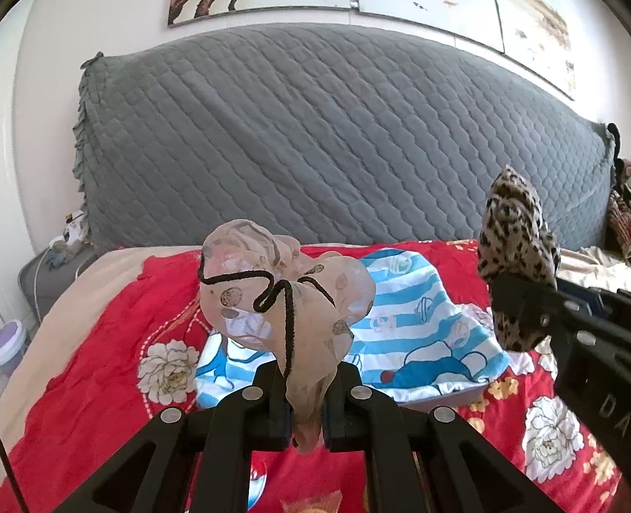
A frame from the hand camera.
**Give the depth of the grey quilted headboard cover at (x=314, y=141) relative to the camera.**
0.505 m

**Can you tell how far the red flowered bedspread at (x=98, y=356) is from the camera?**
0.229 m

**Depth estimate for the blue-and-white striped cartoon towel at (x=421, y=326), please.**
0.310 m

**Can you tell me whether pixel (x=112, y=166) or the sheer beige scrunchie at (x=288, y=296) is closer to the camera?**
The sheer beige scrunchie at (x=288, y=296)

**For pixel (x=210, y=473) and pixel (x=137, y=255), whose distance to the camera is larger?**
Pixel (x=137, y=255)

